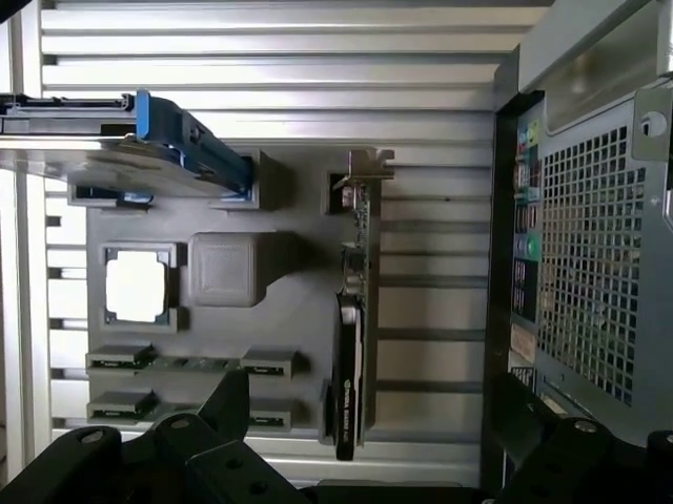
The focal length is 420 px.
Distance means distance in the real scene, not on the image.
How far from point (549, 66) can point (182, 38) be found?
0.821ft

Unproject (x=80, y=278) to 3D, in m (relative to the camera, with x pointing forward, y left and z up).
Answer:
(0.314, 0.196, -0.017)

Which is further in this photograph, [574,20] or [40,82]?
[40,82]

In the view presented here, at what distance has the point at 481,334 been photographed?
0.991 feet

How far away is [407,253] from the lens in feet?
0.99

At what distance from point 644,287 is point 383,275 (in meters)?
0.17

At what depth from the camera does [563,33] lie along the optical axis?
0.615ft

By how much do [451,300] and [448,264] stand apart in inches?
1.07

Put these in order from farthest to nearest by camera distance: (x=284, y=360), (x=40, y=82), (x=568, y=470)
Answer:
(x=40, y=82)
(x=284, y=360)
(x=568, y=470)

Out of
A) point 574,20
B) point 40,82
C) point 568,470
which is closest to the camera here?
point 568,470

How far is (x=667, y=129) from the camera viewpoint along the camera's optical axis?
0.457 feet

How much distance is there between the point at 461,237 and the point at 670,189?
161mm

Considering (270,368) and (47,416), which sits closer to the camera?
(270,368)

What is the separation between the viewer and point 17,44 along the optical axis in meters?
0.31

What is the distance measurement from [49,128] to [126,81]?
7.40 inches

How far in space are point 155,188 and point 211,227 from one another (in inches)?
2.10

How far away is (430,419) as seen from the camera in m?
0.31

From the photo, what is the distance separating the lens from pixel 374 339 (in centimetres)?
30.0

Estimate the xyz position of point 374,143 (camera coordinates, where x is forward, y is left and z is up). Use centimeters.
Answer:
(29.9, -2.8, 8.2)

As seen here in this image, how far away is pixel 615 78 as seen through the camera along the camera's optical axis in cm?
18.6

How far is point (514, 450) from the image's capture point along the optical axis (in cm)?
12.3

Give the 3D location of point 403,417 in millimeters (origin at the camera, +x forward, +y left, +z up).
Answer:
(308, -50, -120)

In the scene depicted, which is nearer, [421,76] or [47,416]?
[421,76]
